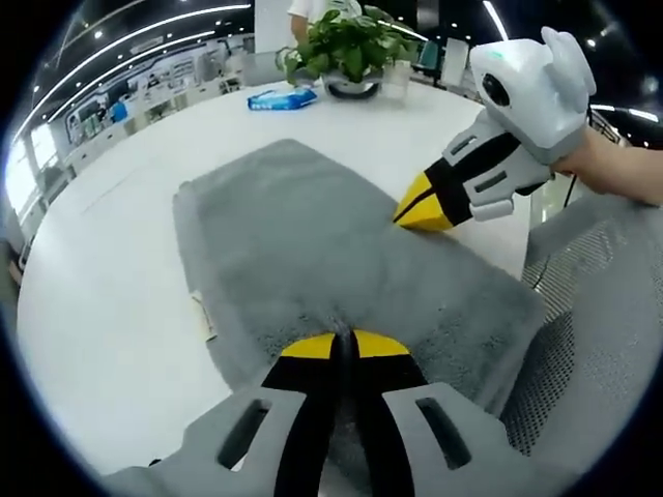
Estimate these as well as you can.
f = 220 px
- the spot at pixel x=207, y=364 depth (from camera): 10.6 centimeters
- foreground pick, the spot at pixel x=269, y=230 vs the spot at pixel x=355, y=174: the spot at pixel x=269, y=230
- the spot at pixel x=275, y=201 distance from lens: 19.6 centimeters
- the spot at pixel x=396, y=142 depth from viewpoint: 33.3 centimeters
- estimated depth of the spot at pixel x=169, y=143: 36.0 centimeters
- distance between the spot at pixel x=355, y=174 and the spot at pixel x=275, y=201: 9.2 centimeters
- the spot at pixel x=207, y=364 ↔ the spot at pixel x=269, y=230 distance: 11.4 centimeters
